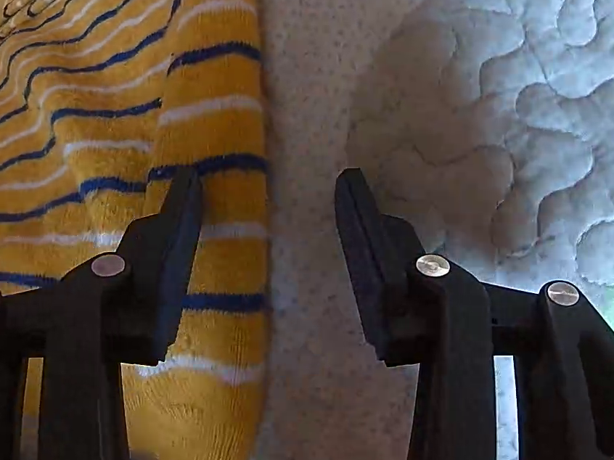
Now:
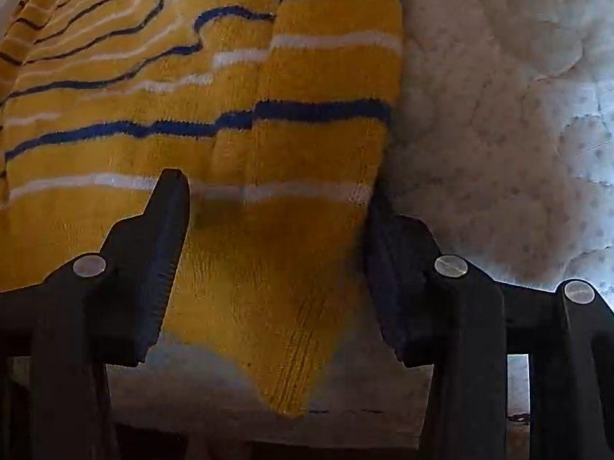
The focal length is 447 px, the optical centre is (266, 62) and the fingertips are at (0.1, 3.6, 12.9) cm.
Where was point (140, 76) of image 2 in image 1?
[47, 220]
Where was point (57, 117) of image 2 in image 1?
out of view
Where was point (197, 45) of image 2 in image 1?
[86, 199]
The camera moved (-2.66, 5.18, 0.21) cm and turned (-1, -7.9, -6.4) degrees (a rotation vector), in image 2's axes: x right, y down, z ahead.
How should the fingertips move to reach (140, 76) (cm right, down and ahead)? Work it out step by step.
Match in image 1: (47, 220)
Lens distortion: too large to triangulate
Depth by eye ≈ 17.8 cm
Right of the camera ≈ -5.2 cm
Down from the camera ≈ 0.6 cm
Offset = (right, down, depth) − fingertips = (-5.2, 0.6, 17.8) − (0.1, 3.6, 12.9) = (-5.3, -3.0, 4.9) cm
Would closing now pinch that exact spot? no
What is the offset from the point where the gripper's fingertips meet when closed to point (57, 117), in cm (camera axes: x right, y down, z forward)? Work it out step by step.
Match in image 1: out of view, so can't triangulate
Depth by eye ≈ 19.1 cm
Right of the camera ≈ -9.7 cm
Down from the camera ≈ 2.6 cm
Offset = (right, down, depth) − fingertips = (-9.7, 2.6, 19.1) − (0.1, 3.6, 12.9) = (-9.8, -1.0, 6.2) cm
Would closing now pinch that exact spot? no
